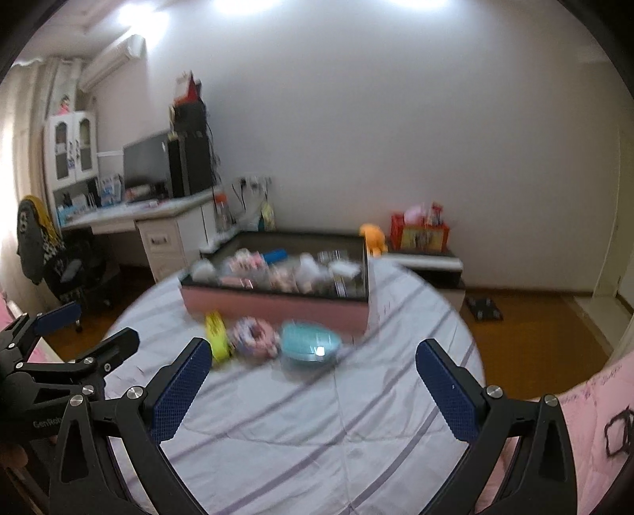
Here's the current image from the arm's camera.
Which one is more distant from the lens: the spot at (x=222, y=217) or the spot at (x=352, y=79)? Answer in a sentence.
Of the spot at (x=222, y=217) and the spot at (x=352, y=79), the more remote from the camera is the spot at (x=222, y=217).
What distance is there between the spot at (x=383, y=292) and the spot at (x=391, y=176)? Answer in a sentence.
The distance of the spot at (x=383, y=292) from the spot at (x=391, y=176) is about 1.16 m.
Tell me by how much the spot at (x=391, y=176) is farther from the camera than the spot at (x=383, y=292). Answer in a sentence.
The offset in depth of the spot at (x=391, y=176) relative to the spot at (x=383, y=292) is 0.93 m.
